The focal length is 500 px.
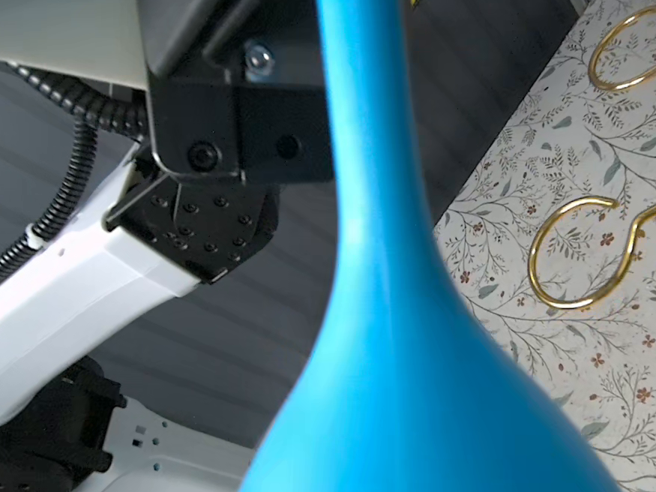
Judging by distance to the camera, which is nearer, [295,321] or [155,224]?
[155,224]

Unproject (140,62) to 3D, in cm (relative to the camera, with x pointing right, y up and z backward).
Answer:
(-4.4, 4.3, -14.4)

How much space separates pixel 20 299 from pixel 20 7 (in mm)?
209

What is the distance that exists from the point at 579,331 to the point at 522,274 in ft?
0.387

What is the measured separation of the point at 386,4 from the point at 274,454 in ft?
0.194

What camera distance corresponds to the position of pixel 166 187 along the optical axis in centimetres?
25.5

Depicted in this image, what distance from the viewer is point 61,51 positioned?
0.140 meters

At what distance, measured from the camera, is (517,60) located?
31.31 inches

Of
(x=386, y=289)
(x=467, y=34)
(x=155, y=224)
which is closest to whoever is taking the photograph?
(x=386, y=289)

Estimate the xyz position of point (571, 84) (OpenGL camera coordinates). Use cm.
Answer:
(36.2, 22.7, -69.1)

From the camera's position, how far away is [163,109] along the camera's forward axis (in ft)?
0.469

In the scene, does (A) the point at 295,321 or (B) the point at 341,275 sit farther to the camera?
(A) the point at 295,321

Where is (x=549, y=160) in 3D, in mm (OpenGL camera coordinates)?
(310, 112, -655)

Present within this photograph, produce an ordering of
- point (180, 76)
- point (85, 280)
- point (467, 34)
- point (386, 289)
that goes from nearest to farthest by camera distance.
point (386, 289) → point (180, 76) → point (85, 280) → point (467, 34)

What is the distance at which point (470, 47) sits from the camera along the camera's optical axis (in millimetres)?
768

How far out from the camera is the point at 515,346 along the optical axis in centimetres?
56.2

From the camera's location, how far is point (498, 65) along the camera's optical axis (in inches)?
31.11

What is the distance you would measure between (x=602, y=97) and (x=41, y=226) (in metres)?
0.635

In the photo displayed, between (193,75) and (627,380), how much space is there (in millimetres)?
467

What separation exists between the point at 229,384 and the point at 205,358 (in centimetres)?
5.7

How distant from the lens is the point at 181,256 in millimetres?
279

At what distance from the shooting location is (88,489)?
43.3cm

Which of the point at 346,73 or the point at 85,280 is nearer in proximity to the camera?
the point at 346,73
